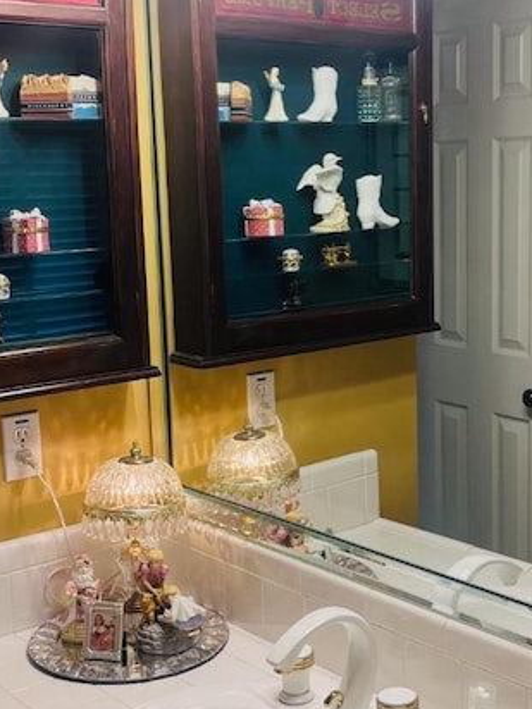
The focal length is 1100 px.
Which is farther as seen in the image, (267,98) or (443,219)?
(267,98)

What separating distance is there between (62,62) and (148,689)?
3.40ft

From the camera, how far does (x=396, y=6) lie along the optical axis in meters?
1.65

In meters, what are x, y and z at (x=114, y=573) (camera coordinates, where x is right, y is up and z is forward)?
(-0.28, -0.41, 2.05)

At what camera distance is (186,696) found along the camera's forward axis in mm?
1617

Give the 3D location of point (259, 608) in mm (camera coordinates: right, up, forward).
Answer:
(-11, -426, 1849)

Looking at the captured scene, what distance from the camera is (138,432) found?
2.08 meters

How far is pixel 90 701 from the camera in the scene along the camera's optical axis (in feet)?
5.41

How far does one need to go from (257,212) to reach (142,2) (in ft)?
1.44

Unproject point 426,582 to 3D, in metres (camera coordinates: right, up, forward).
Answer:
(0.23, -0.33, 1.58)

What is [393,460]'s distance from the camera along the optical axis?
1.72m

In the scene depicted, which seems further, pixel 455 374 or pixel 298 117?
pixel 298 117

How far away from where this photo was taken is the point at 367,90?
1.76m

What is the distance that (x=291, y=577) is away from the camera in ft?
5.79

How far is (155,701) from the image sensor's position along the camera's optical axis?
1596 millimetres

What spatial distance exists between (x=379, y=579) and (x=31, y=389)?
0.64 m

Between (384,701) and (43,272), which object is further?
(43,272)

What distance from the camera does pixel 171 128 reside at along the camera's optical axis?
1.98 metres

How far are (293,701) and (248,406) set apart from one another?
2.03ft

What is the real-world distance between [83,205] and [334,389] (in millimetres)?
541

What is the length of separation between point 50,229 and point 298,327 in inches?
18.1
